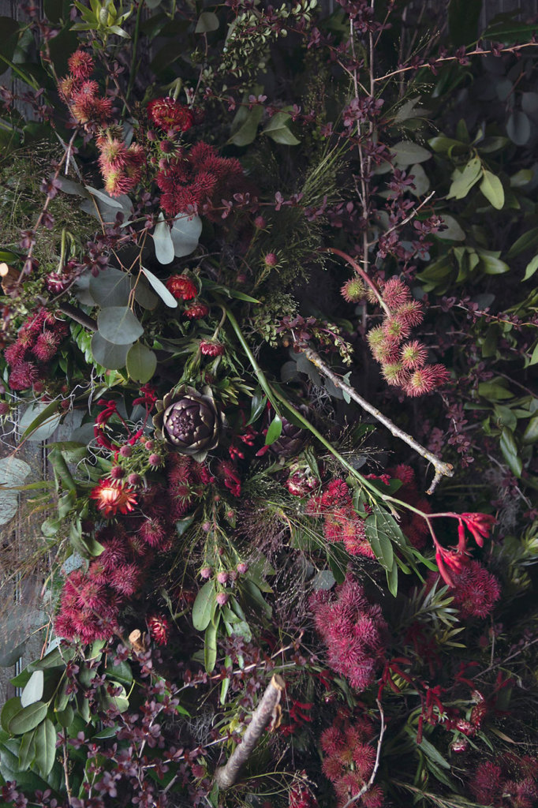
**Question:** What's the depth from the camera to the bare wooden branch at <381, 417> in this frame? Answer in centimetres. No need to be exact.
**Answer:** 94 cm

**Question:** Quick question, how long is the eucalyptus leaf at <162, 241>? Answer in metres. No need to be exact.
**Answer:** 0.06 m

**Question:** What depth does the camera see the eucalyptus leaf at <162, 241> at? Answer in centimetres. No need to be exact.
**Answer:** 95 cm

